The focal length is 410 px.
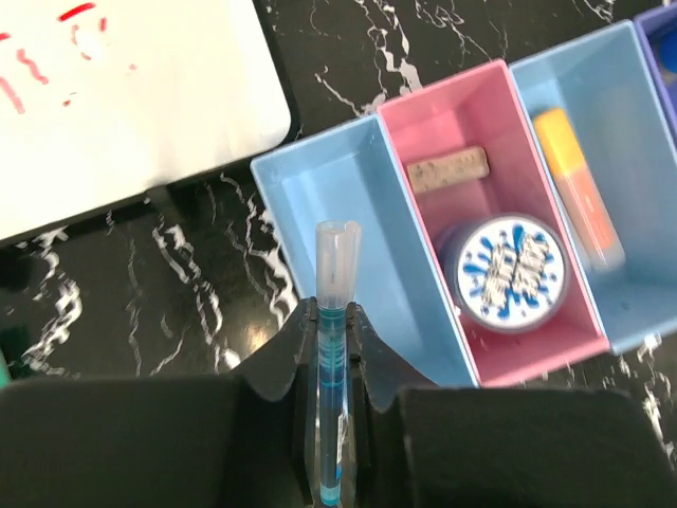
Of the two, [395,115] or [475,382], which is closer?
[475,382]

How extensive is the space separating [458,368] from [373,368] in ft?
0.575

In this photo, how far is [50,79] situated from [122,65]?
3.7 cm

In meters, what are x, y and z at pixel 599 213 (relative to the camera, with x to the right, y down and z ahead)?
(0.177, -0.030, 0.278)

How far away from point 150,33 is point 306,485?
0.714 ft

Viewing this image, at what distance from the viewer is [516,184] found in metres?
0.252

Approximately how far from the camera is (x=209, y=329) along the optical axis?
0.967 feet

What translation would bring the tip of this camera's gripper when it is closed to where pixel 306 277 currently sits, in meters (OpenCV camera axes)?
(-0.019, -0.007, 0.104)

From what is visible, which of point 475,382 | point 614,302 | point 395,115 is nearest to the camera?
point 475,382

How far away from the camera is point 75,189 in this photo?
252 millimetres

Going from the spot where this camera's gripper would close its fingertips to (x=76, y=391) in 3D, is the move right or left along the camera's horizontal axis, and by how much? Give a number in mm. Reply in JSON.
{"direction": "left", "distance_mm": 20}

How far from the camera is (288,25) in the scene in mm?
290

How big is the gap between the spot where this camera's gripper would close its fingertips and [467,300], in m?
0.103

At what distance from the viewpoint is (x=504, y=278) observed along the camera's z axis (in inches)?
8.79

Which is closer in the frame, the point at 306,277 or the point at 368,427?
the point at 368,427

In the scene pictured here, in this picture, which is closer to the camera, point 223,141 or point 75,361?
point 223,141

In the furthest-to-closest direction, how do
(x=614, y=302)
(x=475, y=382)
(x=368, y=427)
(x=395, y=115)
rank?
(x=614, y=302) → (x=395, y=115) → (x=475, y=382) → (x=368, y=427)

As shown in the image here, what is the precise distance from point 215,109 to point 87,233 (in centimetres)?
13.8

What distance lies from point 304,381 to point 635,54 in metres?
0.259

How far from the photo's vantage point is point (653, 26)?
9.55 inches

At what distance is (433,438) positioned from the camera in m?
0.035

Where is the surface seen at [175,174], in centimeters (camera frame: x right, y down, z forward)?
(-10.4, -5.3, 25.9)

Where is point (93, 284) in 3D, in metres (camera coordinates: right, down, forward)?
(-0.176, 0.019, 0.292)

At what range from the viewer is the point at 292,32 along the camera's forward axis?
29.0 cm

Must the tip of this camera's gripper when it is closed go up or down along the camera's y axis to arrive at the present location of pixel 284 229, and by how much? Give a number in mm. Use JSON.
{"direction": "up", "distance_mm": 36}

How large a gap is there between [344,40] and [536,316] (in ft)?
0.734

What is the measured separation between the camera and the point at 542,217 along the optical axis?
9.33 inches
